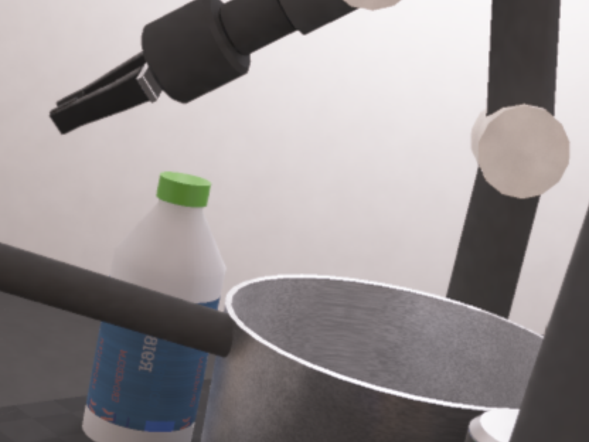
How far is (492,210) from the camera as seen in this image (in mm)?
940

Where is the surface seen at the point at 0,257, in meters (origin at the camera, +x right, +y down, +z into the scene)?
(-0.135, 0.017, 0.568)

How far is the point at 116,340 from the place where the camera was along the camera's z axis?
697 millimetres

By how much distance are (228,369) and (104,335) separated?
125 mm

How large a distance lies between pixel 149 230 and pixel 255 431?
15.8 centimetres

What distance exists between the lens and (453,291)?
0.965m

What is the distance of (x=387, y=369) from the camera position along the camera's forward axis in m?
0.749

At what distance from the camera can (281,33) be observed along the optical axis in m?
0.907

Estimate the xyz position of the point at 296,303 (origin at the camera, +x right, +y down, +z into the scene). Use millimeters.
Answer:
(1, 49, 721)

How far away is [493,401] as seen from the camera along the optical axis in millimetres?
722

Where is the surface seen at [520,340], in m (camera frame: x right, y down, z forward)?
(0.133, 0.070, 0.709)

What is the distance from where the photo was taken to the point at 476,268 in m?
0.950

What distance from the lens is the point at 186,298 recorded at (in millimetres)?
689

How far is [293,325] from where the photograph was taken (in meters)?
0.724

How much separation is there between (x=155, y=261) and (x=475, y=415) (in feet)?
0.718
